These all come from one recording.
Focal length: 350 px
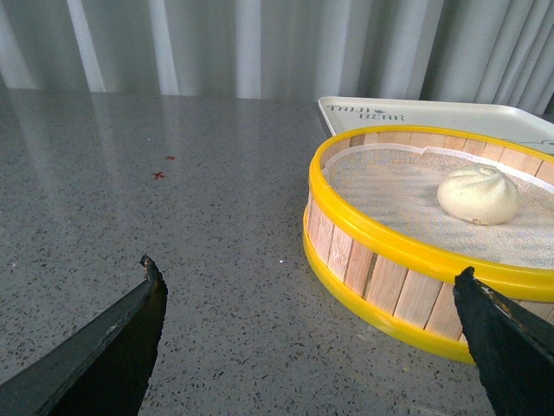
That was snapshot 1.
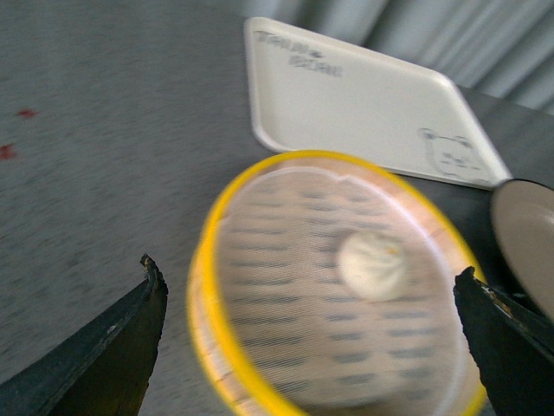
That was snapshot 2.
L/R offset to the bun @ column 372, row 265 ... 6.3 cm right
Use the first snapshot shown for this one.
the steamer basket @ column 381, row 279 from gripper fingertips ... 10.9 cm
